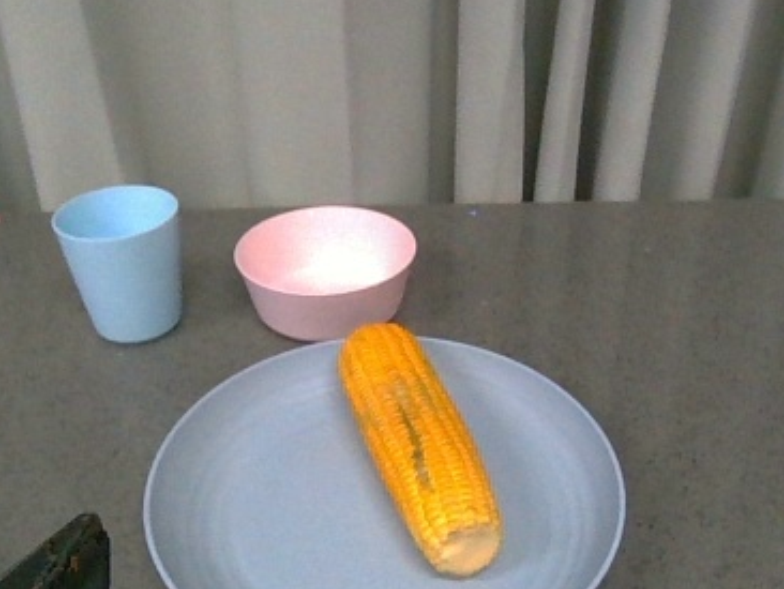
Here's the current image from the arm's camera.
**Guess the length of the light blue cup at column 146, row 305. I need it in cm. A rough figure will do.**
10 cm

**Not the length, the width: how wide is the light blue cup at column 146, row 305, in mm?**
64 mm

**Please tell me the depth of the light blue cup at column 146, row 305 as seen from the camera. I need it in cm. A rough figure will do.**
53 cm

